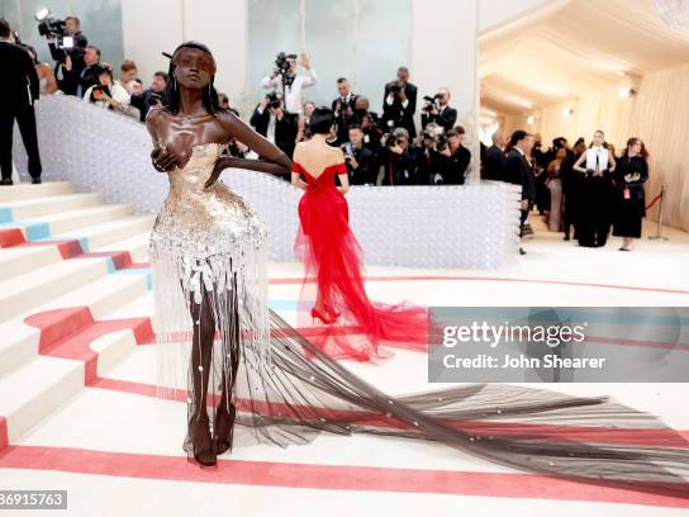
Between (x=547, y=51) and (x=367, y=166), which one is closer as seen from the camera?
(x=367, y=166)

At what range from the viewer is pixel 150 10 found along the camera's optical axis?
9.83 metres

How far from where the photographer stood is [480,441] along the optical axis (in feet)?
8.56

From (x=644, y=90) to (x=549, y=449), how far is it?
488 inches

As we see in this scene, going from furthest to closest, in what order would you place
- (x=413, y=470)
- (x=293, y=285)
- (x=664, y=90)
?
(x=664, y=90)
(x=293, y=285)
(x=413, y=470)

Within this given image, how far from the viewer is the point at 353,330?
4230mm

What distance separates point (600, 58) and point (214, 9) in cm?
785

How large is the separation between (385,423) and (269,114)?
20.5ft

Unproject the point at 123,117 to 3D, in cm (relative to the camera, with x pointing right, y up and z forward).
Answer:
(-255, 163, 714)

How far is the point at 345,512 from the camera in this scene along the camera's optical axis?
7.34 ft

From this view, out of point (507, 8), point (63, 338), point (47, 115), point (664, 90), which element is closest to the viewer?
point (63, 338)

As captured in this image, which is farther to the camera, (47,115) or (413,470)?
(47,115)

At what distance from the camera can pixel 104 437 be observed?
9.22ft

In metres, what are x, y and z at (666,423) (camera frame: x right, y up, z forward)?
(1.57, -0.80, 2.94)

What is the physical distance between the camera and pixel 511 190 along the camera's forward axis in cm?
710

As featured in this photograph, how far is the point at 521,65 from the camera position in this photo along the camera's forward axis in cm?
1574

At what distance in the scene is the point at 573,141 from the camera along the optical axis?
17.2 meters

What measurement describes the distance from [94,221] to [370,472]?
4591 millimetres

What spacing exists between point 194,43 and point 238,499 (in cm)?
177

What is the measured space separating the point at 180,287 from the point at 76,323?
5.17ft

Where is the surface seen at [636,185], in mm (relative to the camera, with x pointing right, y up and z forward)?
(4149, 1034, 8610)

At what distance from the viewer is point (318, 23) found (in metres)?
9.83

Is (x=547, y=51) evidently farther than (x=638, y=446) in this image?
Yes
